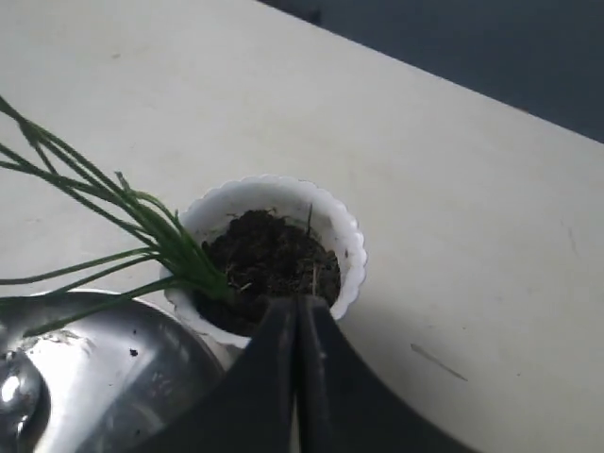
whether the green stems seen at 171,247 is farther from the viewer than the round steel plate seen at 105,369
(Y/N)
N.

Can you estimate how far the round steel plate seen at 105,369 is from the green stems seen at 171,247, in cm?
12.9 cm.

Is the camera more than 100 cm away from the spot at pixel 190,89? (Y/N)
N.

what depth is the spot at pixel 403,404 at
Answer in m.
0.072 m.

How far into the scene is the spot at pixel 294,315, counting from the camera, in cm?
10.4 cm.

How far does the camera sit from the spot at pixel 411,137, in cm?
49.1 cm.

